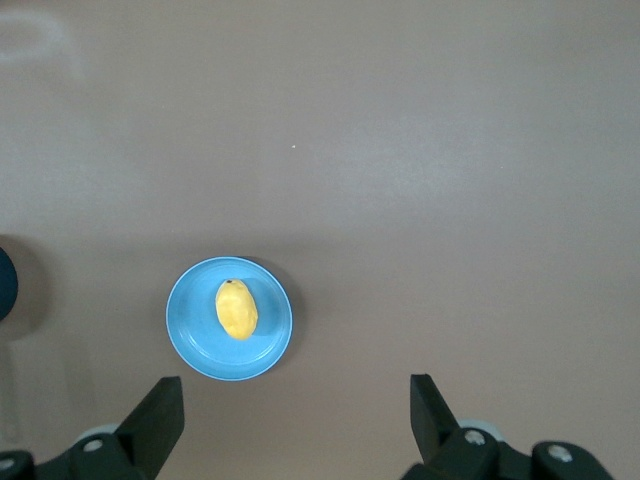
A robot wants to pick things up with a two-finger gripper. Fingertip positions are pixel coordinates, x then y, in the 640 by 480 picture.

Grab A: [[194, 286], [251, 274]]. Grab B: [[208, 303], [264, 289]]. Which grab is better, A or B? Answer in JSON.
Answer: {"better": "B", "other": "slips"}

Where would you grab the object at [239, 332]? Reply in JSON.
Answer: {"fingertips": [[211, 294], [265, 320]]}

